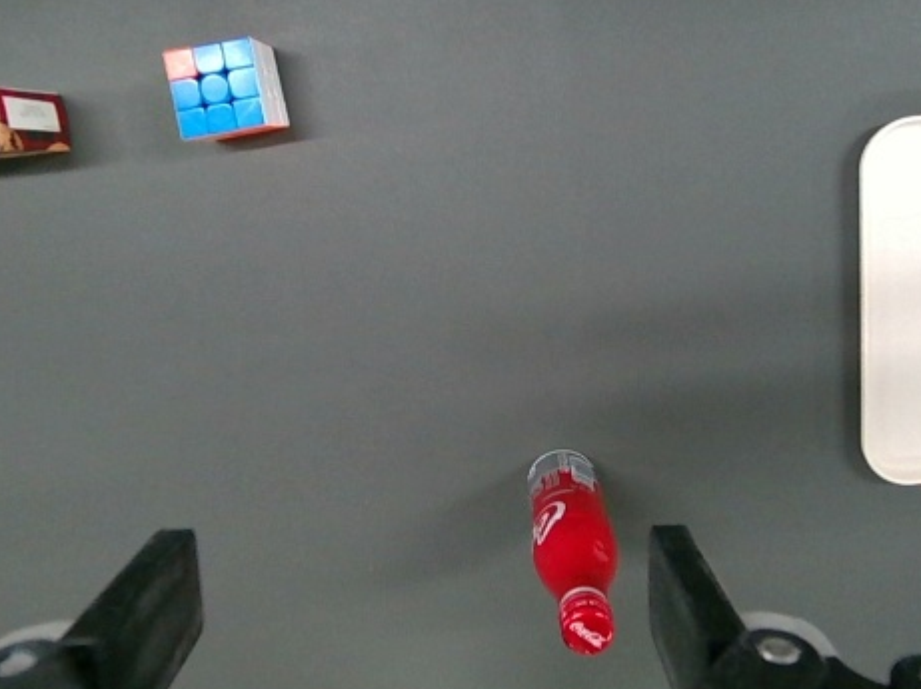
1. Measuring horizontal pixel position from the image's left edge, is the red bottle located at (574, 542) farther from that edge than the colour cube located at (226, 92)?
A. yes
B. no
A
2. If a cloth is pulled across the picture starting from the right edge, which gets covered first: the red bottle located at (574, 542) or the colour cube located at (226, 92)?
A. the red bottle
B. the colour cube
A
